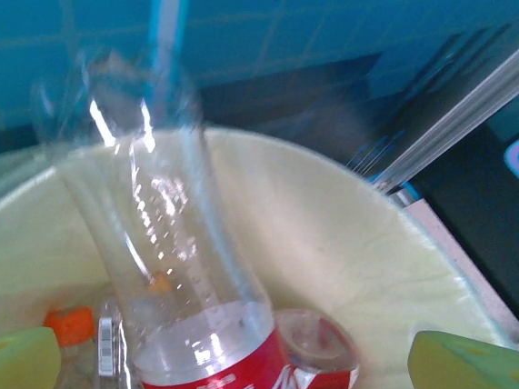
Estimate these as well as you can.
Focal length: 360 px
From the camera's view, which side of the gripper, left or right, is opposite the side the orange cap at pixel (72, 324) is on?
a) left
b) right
b)

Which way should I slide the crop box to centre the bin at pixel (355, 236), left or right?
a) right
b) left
a)

